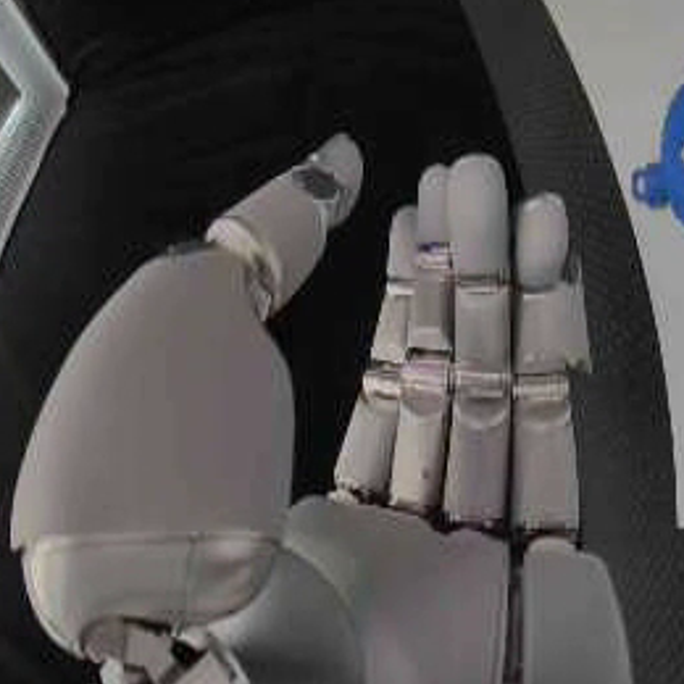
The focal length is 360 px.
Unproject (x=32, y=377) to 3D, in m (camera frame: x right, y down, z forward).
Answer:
(-1.144, 0.137, 1.019)

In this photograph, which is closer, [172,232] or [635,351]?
[635,351]

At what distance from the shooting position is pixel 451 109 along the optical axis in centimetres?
110.5

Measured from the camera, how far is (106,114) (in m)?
1.190

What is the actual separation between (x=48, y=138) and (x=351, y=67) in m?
1.346

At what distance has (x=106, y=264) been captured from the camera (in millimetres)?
1086

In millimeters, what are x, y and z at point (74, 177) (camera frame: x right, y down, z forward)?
(-1108, -528, 1149)

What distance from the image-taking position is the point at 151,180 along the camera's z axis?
1.133 meters

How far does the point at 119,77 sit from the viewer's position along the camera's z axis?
1215mm

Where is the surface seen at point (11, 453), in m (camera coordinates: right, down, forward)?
(-1.237, 0.380, 0.972)

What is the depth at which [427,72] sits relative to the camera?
1131 mm

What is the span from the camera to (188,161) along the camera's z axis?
1136 millimetres

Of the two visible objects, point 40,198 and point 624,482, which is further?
point 40,198

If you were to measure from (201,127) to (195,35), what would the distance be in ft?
1.306

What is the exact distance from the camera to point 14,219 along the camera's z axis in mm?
1057

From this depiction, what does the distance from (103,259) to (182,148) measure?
1.442 ft

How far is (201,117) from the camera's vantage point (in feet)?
3.811

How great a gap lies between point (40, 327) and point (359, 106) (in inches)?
53.59

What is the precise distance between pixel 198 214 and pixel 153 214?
0.183 metres

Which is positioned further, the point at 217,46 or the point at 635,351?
the point at 217,46

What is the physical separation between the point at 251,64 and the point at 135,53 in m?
0.562
